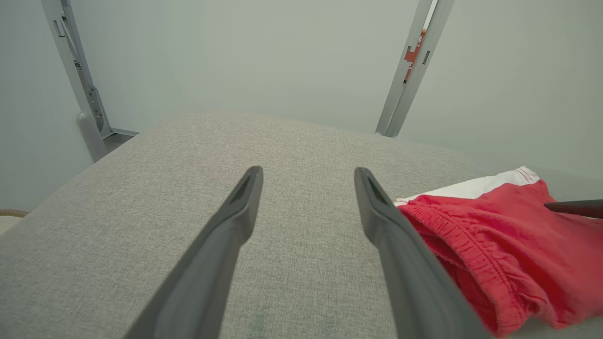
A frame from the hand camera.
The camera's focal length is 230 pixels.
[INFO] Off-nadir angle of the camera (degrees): 52
